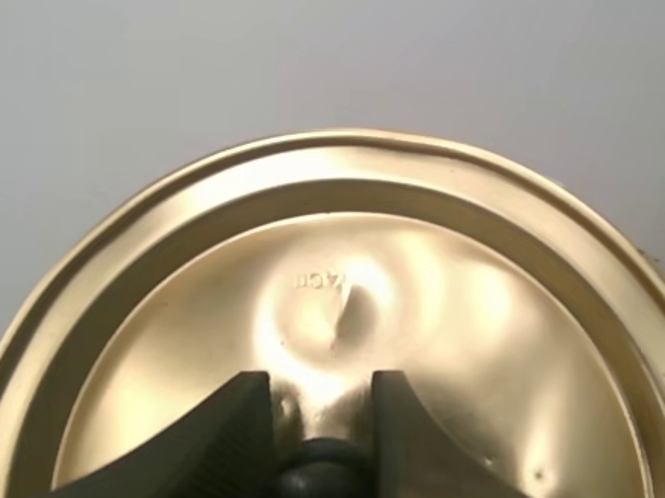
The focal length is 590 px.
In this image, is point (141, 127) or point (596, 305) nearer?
point (596, 305)

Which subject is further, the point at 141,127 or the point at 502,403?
the point at 141,127

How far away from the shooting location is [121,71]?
355 millimetres

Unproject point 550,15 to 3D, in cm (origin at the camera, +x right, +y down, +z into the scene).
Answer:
(14.5, -15.6, 38.0)

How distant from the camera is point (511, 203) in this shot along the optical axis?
5.26 inches

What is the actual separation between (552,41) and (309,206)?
0.315 metres

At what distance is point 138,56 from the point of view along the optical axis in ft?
1.161

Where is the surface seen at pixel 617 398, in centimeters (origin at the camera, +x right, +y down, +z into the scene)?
(6.4, 3.4, 12.7)

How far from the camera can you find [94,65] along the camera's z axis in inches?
13.84

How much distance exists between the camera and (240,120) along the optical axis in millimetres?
374

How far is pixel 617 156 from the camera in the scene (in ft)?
1.413

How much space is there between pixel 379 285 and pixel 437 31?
280 mm

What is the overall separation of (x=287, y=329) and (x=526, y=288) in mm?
57

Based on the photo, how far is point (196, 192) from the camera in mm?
141

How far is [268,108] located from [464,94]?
0.420ft

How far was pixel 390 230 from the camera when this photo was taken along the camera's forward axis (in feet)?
0.467

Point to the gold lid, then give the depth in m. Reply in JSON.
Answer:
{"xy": [344, 339], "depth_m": 0.136}
